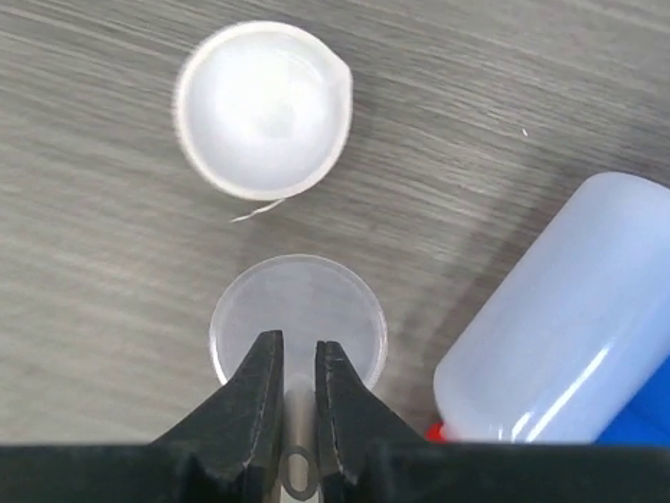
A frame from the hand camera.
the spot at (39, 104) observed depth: 23.2 centimeters
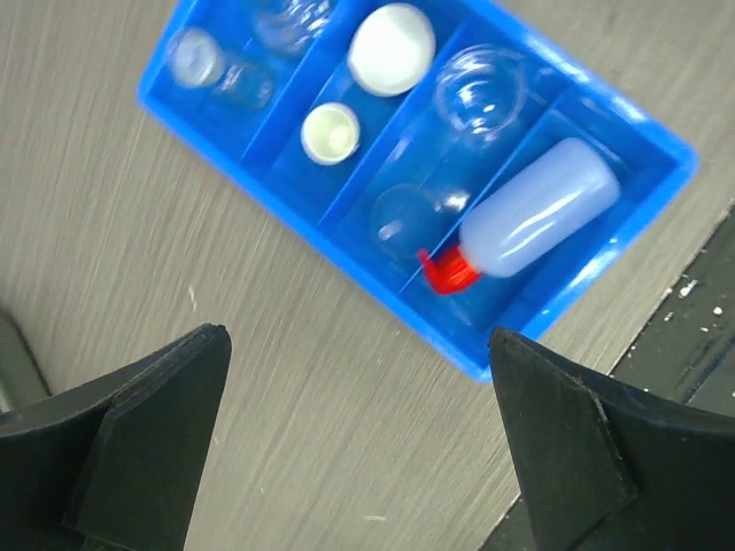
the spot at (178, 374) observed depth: 10.7 centimeters
